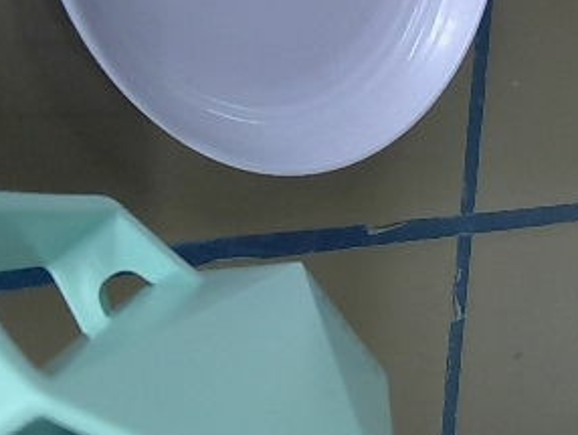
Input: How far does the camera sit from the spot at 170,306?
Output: 18.1 cm.
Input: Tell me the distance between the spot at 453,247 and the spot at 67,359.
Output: Approximately 30.7 cm.
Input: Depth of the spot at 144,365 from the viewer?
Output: Its depth is about 13.3 cm.
